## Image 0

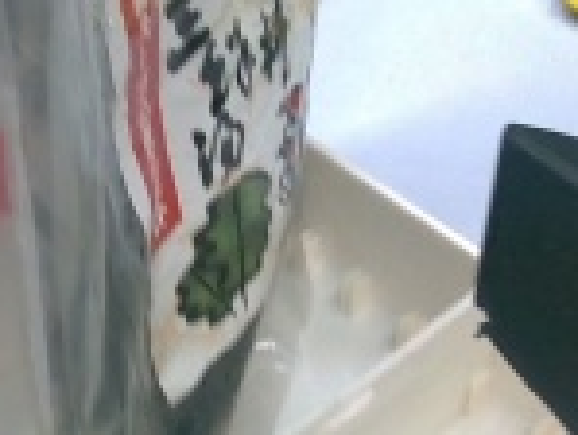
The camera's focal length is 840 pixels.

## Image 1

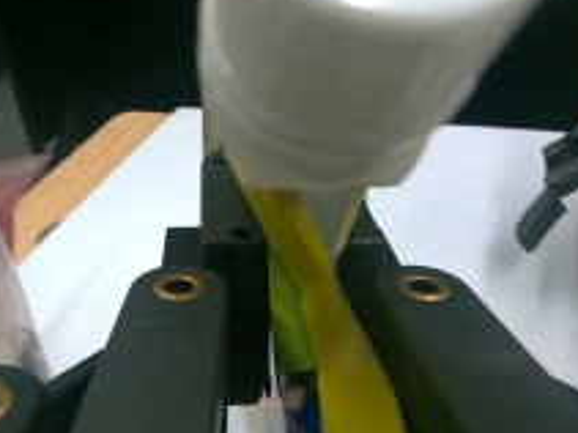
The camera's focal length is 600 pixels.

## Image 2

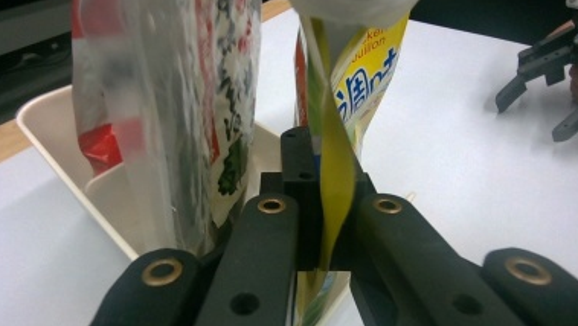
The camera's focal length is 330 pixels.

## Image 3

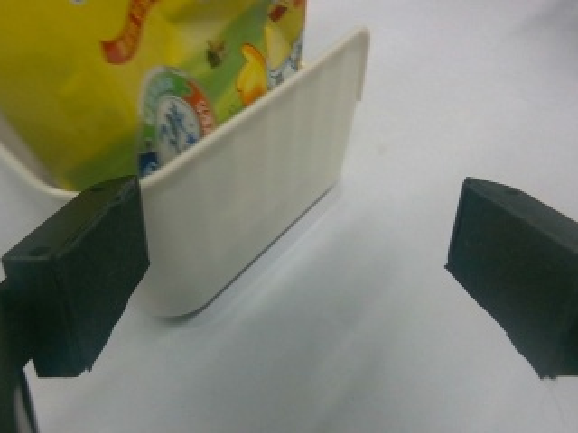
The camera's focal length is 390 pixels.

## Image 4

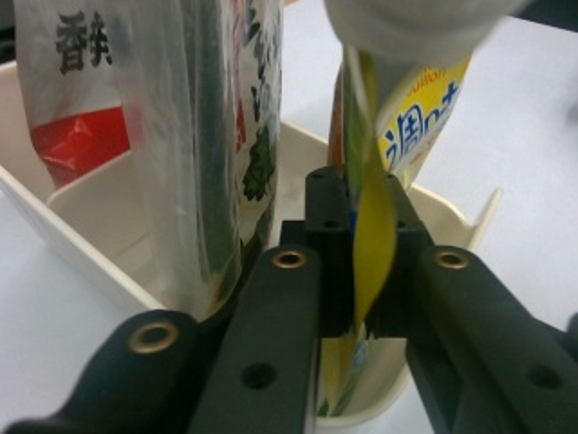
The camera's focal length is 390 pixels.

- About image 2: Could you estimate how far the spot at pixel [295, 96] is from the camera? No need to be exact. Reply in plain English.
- 40 cm, roughly.
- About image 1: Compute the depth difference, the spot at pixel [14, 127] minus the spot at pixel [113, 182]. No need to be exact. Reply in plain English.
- Looks like 157 cm.
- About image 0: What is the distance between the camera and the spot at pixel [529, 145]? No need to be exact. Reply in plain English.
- It's 10 cm away.
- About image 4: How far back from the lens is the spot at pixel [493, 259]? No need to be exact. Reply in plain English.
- 24 cm, roughly.
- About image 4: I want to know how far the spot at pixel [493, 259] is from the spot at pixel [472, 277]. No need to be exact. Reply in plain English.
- 19 cm or so.
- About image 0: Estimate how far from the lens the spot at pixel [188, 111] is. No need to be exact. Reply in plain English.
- Somewhere near 15 cm.
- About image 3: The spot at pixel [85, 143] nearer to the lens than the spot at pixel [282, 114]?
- Yes.
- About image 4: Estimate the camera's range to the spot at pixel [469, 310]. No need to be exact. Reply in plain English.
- 6 cm.
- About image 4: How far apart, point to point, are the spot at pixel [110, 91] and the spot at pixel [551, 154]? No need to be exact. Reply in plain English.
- Roughly 33 cm.
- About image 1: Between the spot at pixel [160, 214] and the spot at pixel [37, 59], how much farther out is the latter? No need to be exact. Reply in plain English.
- About 89 cm further away.
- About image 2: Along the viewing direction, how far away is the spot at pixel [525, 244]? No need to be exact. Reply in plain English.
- Estimated at 26 cm.
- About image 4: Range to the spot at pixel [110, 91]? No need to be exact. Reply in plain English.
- The depth is 22 cm.
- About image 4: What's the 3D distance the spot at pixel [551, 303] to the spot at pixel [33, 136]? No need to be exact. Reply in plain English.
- Estimated: 30 cm.
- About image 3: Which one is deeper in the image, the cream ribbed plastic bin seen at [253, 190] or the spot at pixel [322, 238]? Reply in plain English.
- The spot at pixel [322, 238] is further away.
